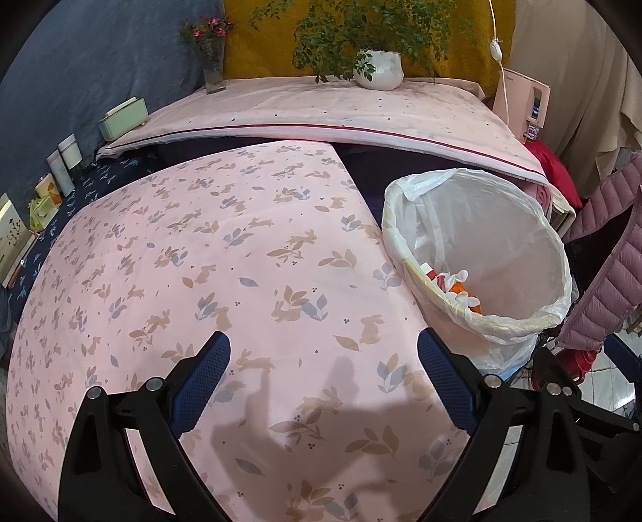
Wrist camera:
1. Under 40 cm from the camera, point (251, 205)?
Yes
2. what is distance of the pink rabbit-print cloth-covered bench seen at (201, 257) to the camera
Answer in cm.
23.9
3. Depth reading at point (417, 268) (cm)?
19.8
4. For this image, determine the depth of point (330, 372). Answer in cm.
16.1
